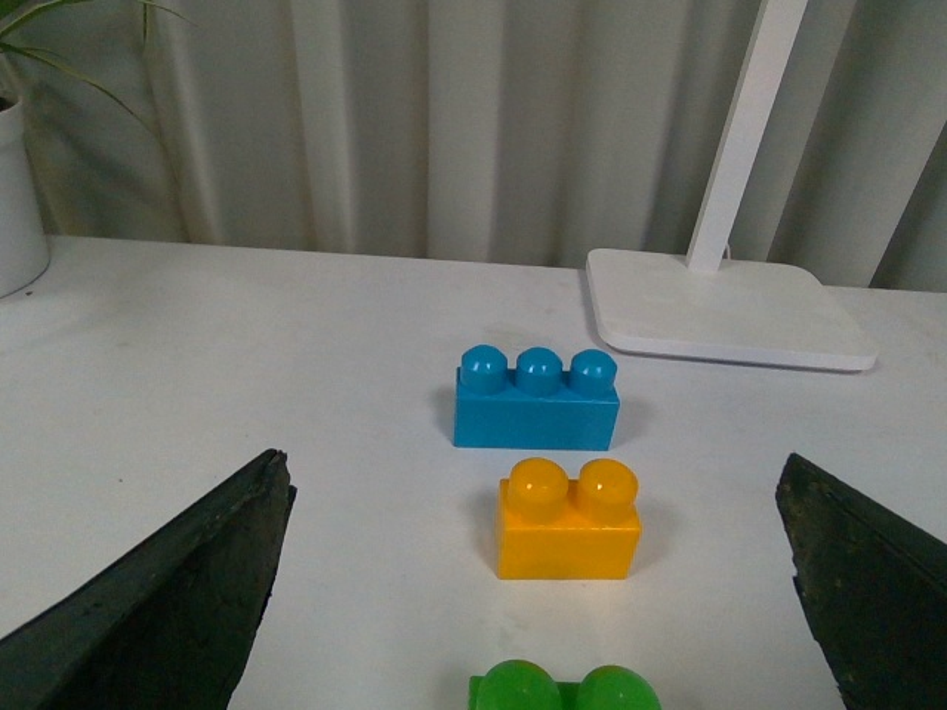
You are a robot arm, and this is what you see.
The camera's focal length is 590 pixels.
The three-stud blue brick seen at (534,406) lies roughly 242 mm from the fingertips.
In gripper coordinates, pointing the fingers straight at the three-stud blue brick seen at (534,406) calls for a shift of 26 mm right and 126 mm down.
